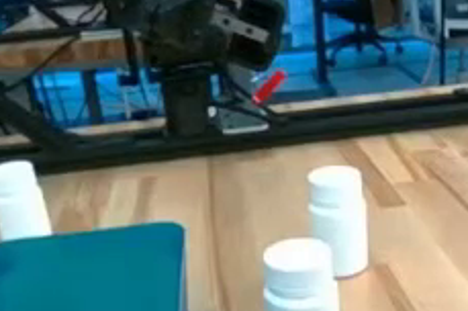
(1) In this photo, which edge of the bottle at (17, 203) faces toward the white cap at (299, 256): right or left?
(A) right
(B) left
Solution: A
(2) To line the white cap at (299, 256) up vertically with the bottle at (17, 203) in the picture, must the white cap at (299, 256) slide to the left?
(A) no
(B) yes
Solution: B
